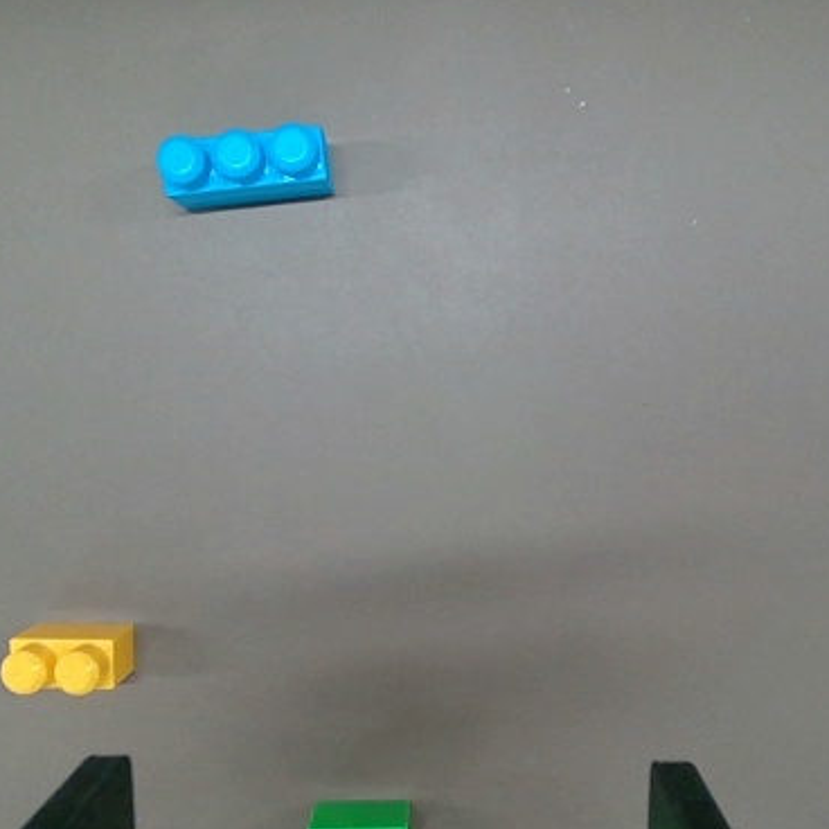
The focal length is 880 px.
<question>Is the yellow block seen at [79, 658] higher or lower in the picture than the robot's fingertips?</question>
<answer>In the picture, the yellow block seen at [79, 658] appears higher than the robot's fingertips.</answer>
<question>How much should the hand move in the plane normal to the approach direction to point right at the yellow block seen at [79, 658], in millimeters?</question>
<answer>It's 208 mm to the left and 91 mm down.</answer>
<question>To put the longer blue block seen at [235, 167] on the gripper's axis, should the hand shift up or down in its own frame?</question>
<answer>The gripper should go up.</answer>
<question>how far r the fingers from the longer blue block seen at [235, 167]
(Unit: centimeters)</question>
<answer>My estimate: 40.9 cm.</answer>
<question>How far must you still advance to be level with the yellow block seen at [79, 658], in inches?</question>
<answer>Something like 13.3 in.</answer>
